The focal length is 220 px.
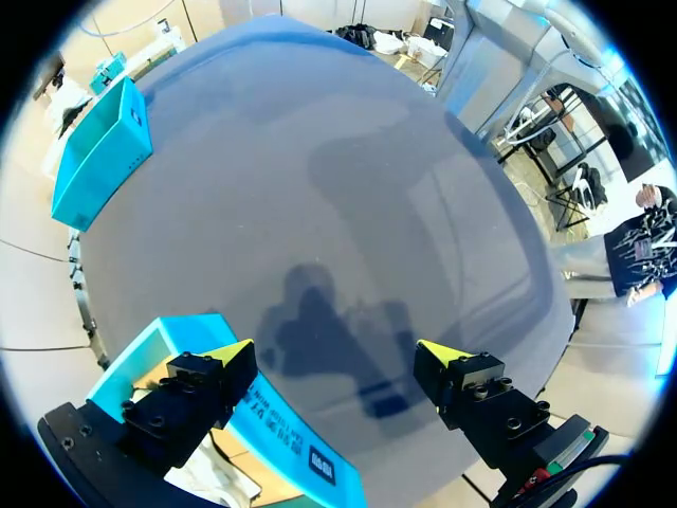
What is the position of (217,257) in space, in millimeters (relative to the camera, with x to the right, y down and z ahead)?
(-185, -2, 312)

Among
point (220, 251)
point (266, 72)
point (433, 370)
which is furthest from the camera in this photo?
point (266, 72)

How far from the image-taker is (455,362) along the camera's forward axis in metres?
0.07

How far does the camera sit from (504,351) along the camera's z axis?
316 millimetres

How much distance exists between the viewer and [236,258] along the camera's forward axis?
31.4cm

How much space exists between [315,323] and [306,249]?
4.24 inches

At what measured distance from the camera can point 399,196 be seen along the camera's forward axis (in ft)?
1.15

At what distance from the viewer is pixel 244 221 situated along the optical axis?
1.068 ft

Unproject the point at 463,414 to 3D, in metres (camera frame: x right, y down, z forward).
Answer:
(0.044, 0.053, 0.054)

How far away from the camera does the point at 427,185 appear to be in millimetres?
360

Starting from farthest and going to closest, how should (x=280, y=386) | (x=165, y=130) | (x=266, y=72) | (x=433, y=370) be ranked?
(x=266, y=72) → (x=165, y=130) → (x=280, y=386) → (x=433, y=370)

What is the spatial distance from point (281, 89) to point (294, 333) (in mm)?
498

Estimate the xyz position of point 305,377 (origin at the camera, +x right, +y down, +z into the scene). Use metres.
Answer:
(-0.046, 0.171, 0.291)

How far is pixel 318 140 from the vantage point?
362 mm

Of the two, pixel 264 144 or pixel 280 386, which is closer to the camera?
pixel 280 386

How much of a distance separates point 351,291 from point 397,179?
8.05 inches

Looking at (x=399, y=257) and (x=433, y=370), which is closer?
(x=433, y=370)

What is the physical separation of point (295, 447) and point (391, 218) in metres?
0.35

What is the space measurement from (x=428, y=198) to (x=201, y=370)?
0.39 meters

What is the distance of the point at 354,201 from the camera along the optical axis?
0.34 metres

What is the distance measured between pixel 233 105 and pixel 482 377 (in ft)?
1.87

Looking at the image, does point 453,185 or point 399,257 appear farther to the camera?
point 453,185

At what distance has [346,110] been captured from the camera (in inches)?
15.01
